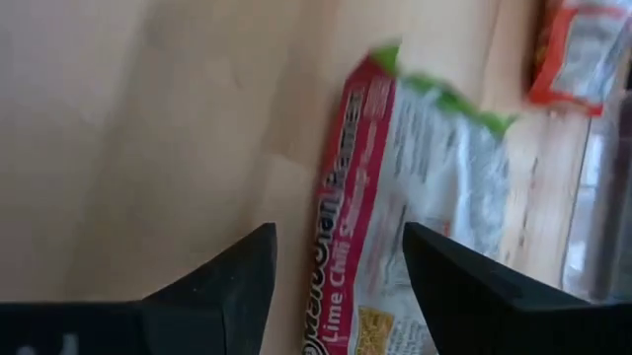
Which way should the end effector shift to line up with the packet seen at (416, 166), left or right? right
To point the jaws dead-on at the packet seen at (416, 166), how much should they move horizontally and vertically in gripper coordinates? right by 25 millimeters; up by 20 millimeters
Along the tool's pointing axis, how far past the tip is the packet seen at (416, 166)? 11 millimeters
